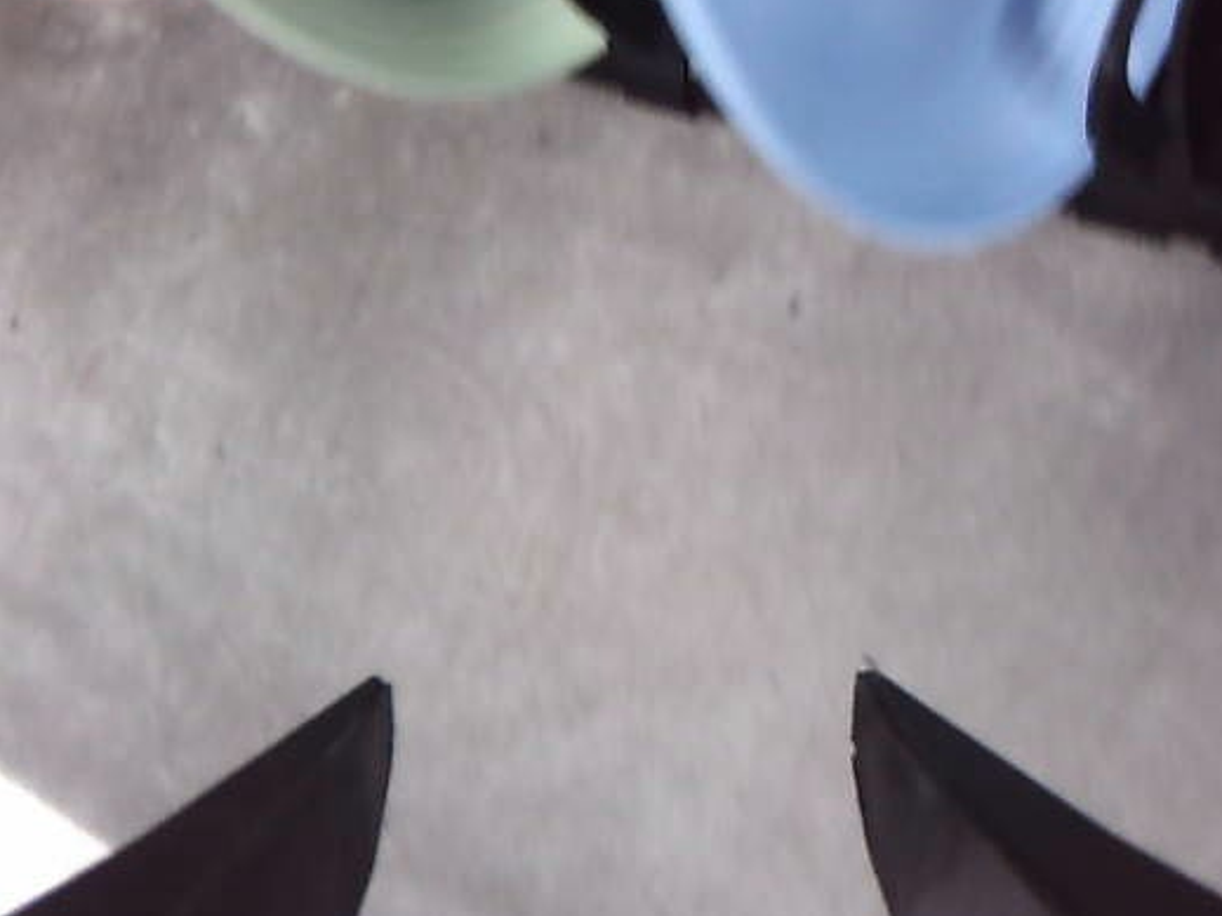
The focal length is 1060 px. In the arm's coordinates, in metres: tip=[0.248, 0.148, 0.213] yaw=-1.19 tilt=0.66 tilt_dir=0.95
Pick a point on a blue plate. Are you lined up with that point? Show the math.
Blue plate: at (881, 62)
Spot straight below the gripper: (872, 672)
Error right in the image ≈ 0.019 m
Error up in the image ≈ 0.134 m
Image right, in the arm's axes = (cos(yaw), sin(yaw)) = (cos(-1.19), sin(-1.19)) = (0.372, -0.928)
Image up, in the arm's axes = (-sin(yaw), cos(yaw)) = (0.928, 0.372)
Move = error right × image right + error up × image up = 0.019 × (0.372, -0.928) + 0.134 × (0.928, 0.372) = (0.131, 0.032) m
Goal = tip + move = (0.248, 0.148) + (0.131, 0.032) = (0.379, 0.180) m
Length of the move = √(0.131² + 0.032²) = 0.135 m
Lined up (within 0.02 m)? 0.135 ≥ 0.02, so no
